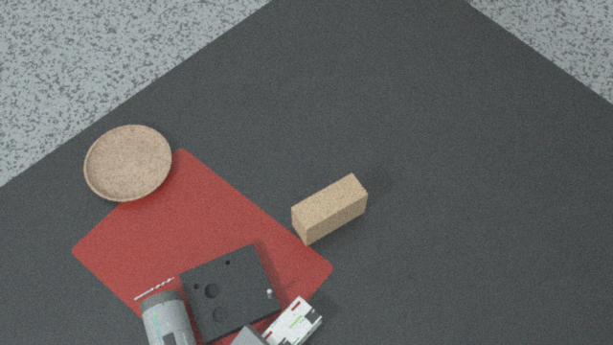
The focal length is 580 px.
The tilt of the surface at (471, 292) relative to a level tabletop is 0°.
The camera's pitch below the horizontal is 63°.
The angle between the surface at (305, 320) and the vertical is 90°.
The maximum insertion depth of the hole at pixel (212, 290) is 9 millimeters.
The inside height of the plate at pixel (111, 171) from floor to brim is 13 millimeters.
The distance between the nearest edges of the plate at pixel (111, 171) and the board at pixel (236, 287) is 143 millimeters.
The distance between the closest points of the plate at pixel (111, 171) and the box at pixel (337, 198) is 215 millimeters.
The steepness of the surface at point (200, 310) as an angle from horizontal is 0°.
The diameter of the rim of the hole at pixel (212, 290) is 22 millimeters.
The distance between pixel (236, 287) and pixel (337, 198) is 194 millimeters.
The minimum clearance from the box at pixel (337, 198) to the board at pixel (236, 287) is 69 millimeters.
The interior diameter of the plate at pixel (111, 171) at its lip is 132 millimeters.
